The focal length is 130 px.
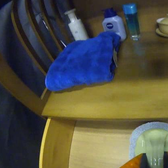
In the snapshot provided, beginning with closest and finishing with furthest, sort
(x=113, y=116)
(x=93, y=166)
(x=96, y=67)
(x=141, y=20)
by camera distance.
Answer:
(x=113, y=116) → (x=96, y=67) → (x=93, y=166) → (x=141, y=20)

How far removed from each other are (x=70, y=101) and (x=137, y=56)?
0.191 meters

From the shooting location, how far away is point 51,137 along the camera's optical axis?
0.293m

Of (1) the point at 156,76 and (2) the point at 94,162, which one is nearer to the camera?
(1) the point at 156,76

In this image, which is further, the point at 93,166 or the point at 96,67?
the point at 93,166

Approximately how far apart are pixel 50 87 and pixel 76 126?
160 mm

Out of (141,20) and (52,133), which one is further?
(141,20)

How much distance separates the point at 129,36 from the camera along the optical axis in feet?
1.274

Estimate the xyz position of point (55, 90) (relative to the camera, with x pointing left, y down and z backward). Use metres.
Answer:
(0.067, 0.014, -0.304)

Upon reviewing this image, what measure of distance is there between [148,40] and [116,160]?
0.376 metres

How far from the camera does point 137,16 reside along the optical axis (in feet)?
0.978

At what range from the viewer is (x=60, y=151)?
0.989ft

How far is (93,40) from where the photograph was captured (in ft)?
1.069

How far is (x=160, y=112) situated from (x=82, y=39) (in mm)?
335

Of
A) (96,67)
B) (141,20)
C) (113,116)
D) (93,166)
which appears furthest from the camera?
(141,20)

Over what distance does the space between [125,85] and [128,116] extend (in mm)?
74

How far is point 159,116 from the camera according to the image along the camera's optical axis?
0.534ft

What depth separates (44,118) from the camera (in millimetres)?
309

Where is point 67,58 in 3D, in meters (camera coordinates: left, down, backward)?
(0.043, -0.065, -0.306)

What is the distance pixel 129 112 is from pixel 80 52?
189mm

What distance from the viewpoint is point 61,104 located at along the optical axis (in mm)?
289

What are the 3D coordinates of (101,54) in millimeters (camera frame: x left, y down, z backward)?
(-29, -64, -252)

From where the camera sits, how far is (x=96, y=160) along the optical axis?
0.896 feet
